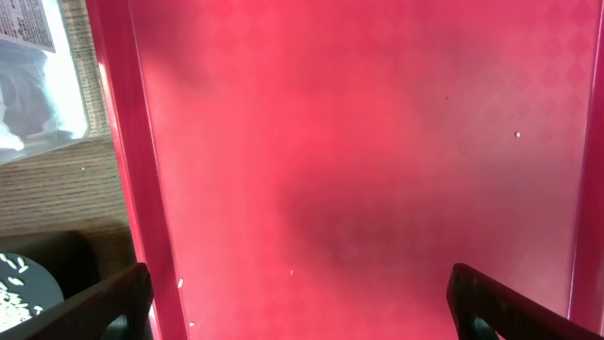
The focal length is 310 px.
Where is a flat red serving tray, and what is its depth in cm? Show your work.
Location: (359, 142)
Edge pixels: (159, 170), (580, 170)
Size in the image = 580 − 159 = 421 px
Real size ≈ 27.3 cm
Distance from the camera = focal length × real size ÷ size in the image = 310 × 27.3 ÷ 421 = 20.1 cm
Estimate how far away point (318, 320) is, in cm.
20.9
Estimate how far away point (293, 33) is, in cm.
17.3
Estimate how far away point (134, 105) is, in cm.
16.8
